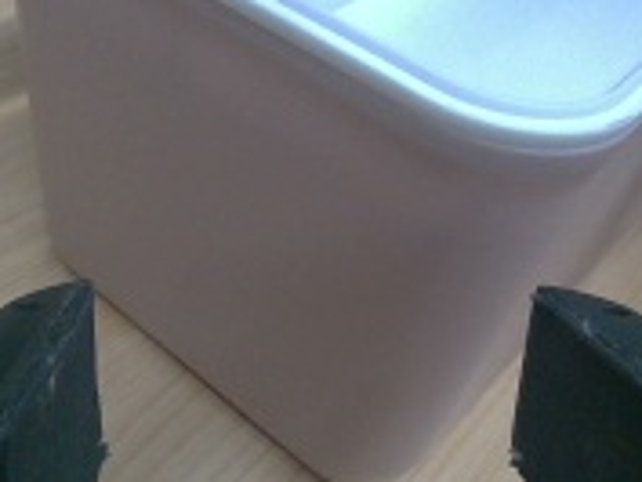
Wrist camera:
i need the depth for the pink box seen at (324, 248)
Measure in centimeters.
roughly 16.8 centimeters
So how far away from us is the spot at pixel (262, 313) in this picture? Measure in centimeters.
roughly 19.4 centimeters
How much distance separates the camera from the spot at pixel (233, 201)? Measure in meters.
roughly 0.179 meters
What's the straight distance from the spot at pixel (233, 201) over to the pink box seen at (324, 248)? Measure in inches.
roughly 1.0 inches
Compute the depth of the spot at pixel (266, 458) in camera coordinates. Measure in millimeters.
roughly 224 millimeters
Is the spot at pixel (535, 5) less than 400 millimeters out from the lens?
yes
